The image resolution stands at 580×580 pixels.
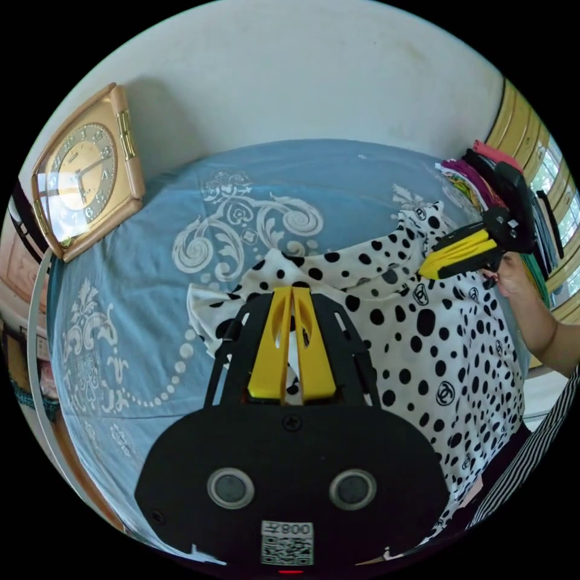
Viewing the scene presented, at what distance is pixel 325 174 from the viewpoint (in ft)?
1.069

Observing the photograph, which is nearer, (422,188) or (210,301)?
(210,301)

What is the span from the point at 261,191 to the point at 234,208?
0.065 meters

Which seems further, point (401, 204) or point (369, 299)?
point (401, 204)

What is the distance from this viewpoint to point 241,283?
20.0 cm

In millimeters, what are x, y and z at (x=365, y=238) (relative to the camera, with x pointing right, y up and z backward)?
(125, 98, -266)

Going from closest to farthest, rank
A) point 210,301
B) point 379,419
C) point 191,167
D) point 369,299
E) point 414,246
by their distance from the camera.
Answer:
point 379,419
point 210,301
point 369,299
point 414,246
point 191,167

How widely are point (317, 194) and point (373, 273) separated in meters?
0.191

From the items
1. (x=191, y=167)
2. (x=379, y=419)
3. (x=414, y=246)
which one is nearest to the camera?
(x=379, y=419)

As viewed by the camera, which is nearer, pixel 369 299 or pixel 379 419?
pixel 379 419

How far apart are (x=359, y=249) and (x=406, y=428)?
0.804 feet

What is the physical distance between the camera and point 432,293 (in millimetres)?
226

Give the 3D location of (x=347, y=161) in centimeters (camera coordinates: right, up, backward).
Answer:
(14.7, 36.2, -36.1)

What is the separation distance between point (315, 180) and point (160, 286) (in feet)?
1.176

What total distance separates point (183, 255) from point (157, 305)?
0.090m

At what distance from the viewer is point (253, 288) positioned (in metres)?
0.197

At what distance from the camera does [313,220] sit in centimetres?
27.3

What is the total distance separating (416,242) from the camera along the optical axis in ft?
0.884

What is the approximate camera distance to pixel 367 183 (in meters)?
0.330

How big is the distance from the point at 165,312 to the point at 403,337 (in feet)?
1.120

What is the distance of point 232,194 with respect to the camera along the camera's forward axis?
11.43 inches

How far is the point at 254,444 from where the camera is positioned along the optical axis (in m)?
0.040

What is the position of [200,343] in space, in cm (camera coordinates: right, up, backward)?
(-11.9, -6.1, -19.5)
